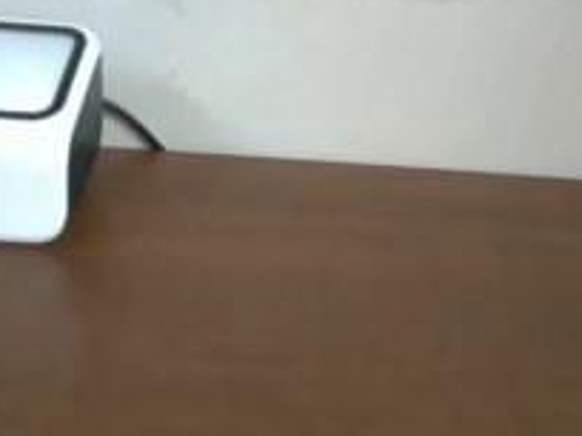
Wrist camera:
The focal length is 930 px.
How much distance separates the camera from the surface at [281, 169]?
61.9 cm
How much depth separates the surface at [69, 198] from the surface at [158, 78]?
10.9 cm
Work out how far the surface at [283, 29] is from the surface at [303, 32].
1.3 cm
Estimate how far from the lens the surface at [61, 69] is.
52.8 cm
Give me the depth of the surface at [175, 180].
59.5 cm
